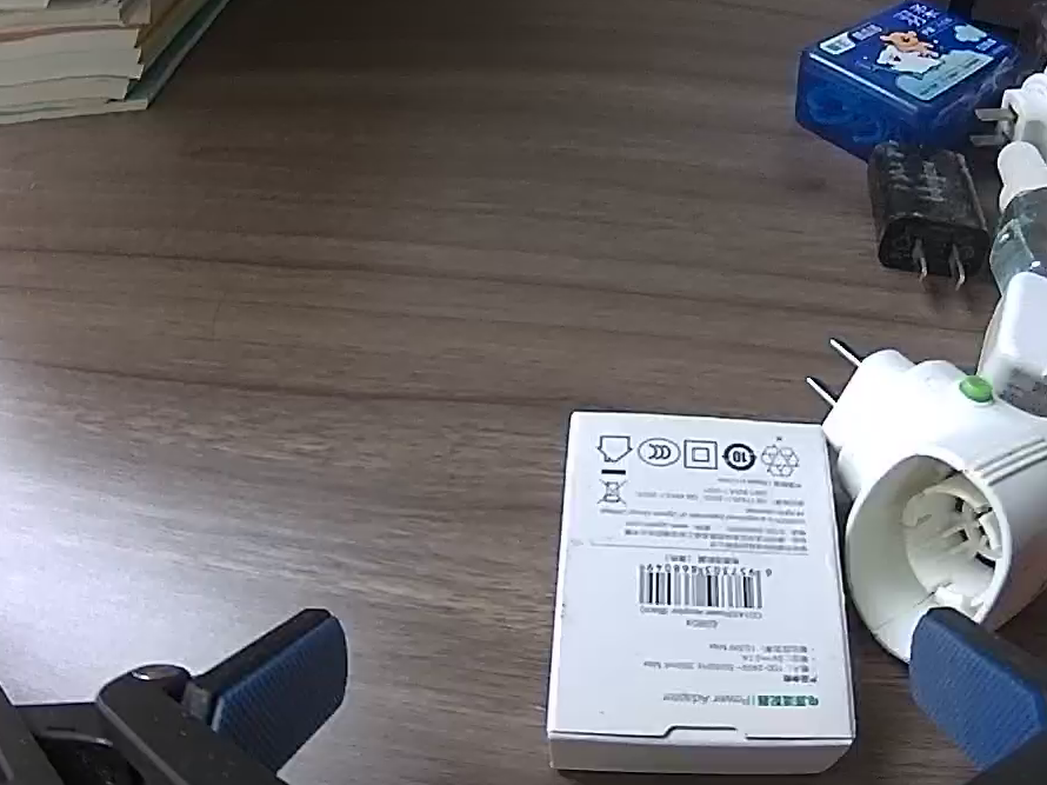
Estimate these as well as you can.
[request] Swinging the camera left or right: which one points it more at the blue tissue pack?
[reply] right
[request] Turning the picture 90 degrees anticlockwise into portrait, which half would hold the white power adapter box @ (704, 651), the bottom or top?
[reply] top
[request] If the white power adapter box @ (704, 651) were pushed a little toward the left edge of the frame, would it get farther from the centre?
[reply] no
